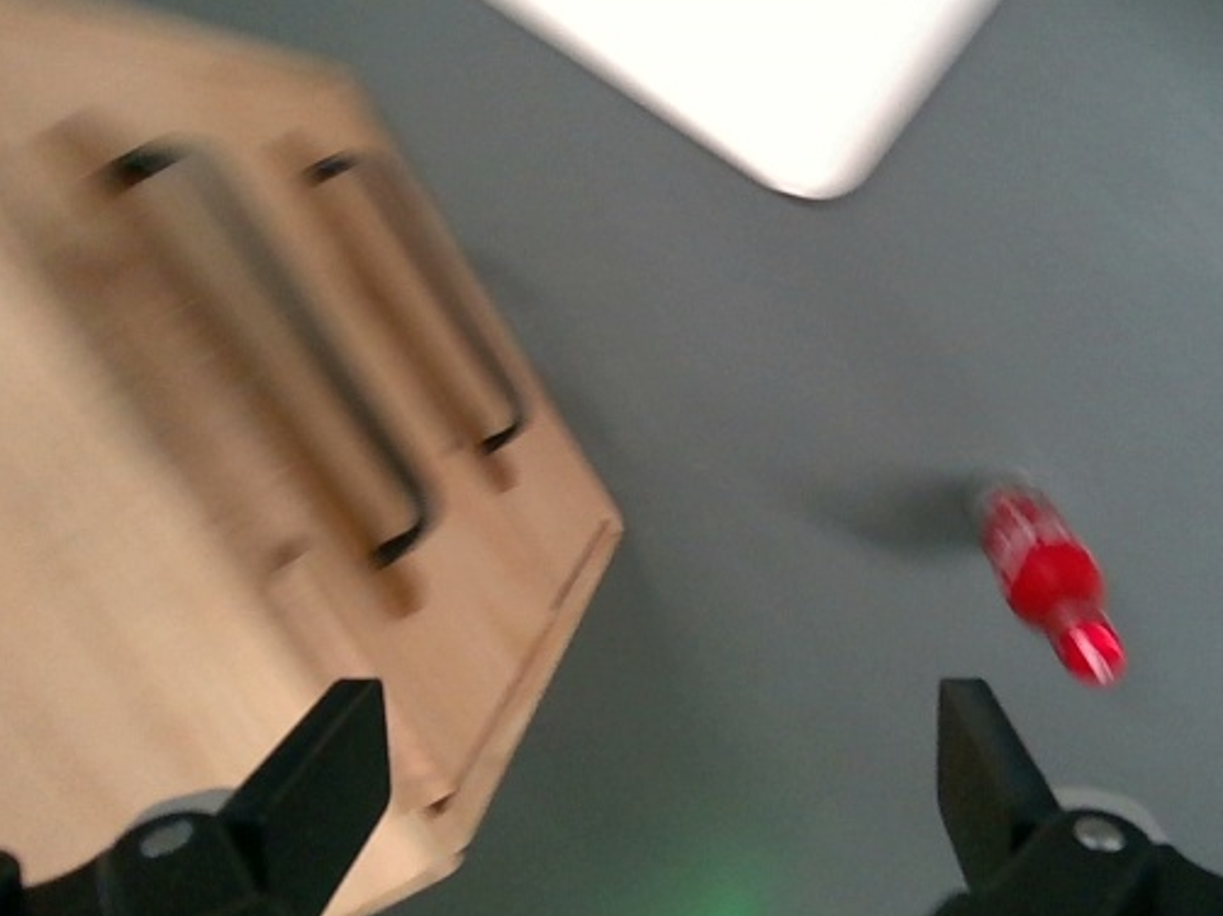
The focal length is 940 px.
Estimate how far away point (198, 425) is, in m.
0.30
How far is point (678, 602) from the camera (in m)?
0.64
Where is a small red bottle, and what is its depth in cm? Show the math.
Location: (1048, 576)
Opposite edges: (1009, 603), (1096, 560)
Span in pixels = √((1096 − 1009)² + (603 − 560)²) = 97 px
True span ≈ 5.5 cm
Depth = focal length × true span ÷ span in pixels = 940 × 5.5 ÷ 97 = 53.3 cm
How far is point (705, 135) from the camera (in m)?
0.57
